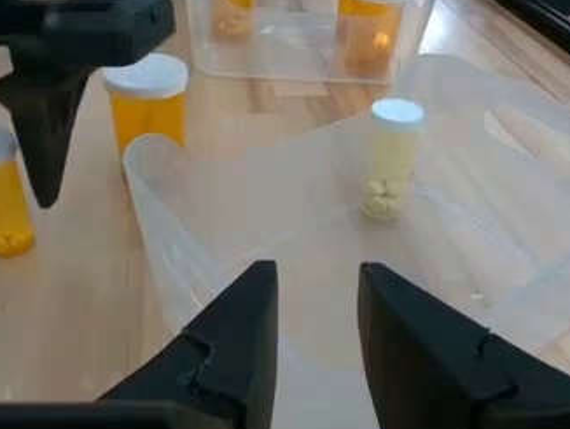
**Question:** Relative to my fingertips, how far to the side is the white cap located at (x=156, y=77)?
**Answer:** 7.2 cm left.

**Question:** What is the up/down distance the TCP must travel in the tool frame to align with the white cap located at (x=156, y=77)?
**Answer:** Roughly 0.2 cm up.

**Question:** Along the line the hand is pointing, how far ahead of the fingertips does the white cap located at (x=156, y=77) lie?
**Answer:** 21.4 cm from the fingertips.

